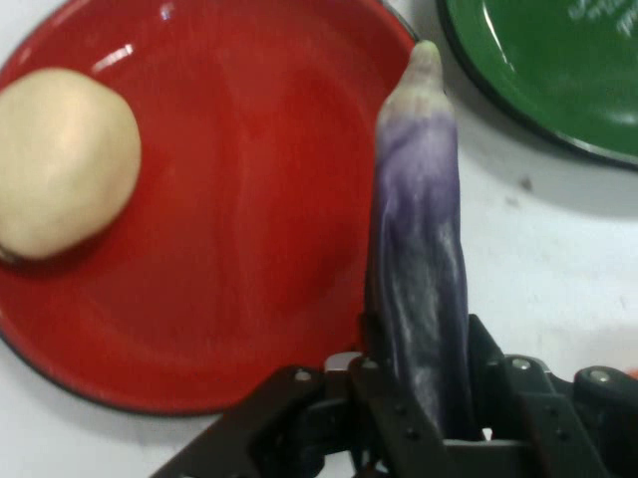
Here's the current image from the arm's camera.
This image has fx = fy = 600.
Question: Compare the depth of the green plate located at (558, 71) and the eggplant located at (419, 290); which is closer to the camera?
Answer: Pretty sure it's the eggplant.

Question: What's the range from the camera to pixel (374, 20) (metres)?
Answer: 0.302 metres from the camera.

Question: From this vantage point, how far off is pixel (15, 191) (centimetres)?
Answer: 27.4 centimetres.

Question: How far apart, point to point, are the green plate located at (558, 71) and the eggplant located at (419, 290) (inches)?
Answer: Just about 8.0 inches.

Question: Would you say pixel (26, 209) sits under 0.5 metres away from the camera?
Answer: Yes

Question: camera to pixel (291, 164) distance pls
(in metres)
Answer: Around 0.316 metres.

